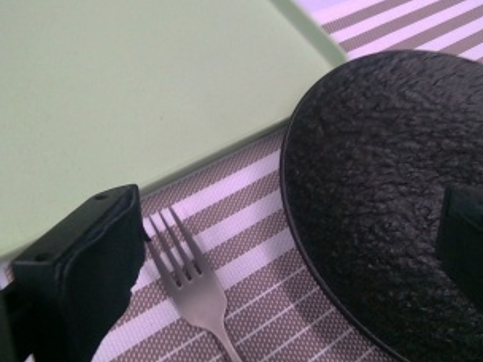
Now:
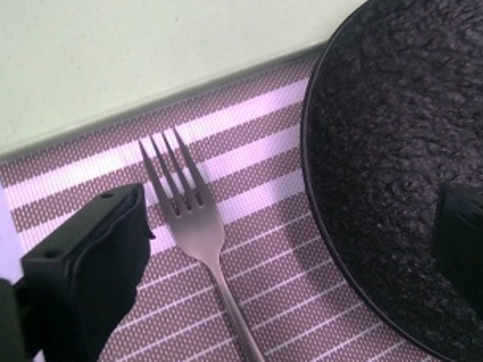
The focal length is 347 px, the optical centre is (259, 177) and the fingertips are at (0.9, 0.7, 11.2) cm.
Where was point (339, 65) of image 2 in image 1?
[304, 133]
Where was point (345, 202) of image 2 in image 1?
[333, 248]
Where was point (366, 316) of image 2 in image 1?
out of view
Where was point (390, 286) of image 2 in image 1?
[393, 322]
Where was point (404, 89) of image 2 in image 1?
[365, 145]
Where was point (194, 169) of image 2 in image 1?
[191, 241]
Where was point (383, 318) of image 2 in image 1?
[395, 356]
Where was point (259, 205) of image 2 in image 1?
[255, 266]
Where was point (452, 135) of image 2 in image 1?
[416, 177]
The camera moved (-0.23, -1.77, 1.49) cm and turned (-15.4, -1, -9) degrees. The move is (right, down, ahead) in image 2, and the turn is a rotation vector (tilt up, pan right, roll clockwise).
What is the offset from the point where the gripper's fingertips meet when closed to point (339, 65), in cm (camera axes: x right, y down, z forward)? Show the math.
In image 1: (304, 133)
Lens distortion: small
With the camera's turn undone = (304, 133) rotated by (15.4, 1, 9) degrees = (328, 42)
Shift in y = 42 - 65 = -23 px
Pixels from centre = 42 - 177 = -135 px
Depth = (focal length * move down - pixels from centre * move ahead) / shift = (347 * (-1.77) - (-135) * 1.49) / (-23) = (-614.19 - (-201.15)) / (-23) = -413.04 / (-23) = 18.0 cm
Right of the camera = (x - centre x) * depth / focal length = (339 - 259) * 18.0 / 347 = 4.1 cm
Down from the camera = (y - centre y) * depth / focal length = (65 - 177) * 18.0 / 347 = -5.8 cm
From the fingertips = (right, down, depth) - fingertips = (4.1, -5.8, 18.0) - (0.9, 0.7, 11.2) = (3.2, -6.5, 6.8) cm
Would the fingertips close on that exact spot? no
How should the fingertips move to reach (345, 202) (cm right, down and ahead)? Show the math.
In image 1: (333, 248)
Lens distortion: small
With the camera's turn undone = (333, 248) rotated by (15.4, 1, 9) degrees = (333, 165)
Shift in y = 165 - 202 = -37 px
Pixels from centre = 165 - 177 = -12 px
Depth = (focal length * move down - pixels from centre * move ahead) / shift = (347 * (-1.77) - (-12) * 1.49) / (-37) = (-614.19 - (-17.88)) / (-37) = -596.31 / (-37) = 16.1 cm
Right of the camera = (x - centre x) * depth / focal length = (345 - 259) * 16.1 / 347 = 4.0 cm
Down from the camera = (y - centre y) * depth / focal length = (202 - 177) * 16.1 / 347 = 1.2 cm
From the fingertips = (right, down, depth) - fingertips = (4.0, 1.2, 16.1) - (0.9, 0.7, 11.2) = (3.1, 0.5, 4.9) cm
Would the fingertips close on that exact spot? no
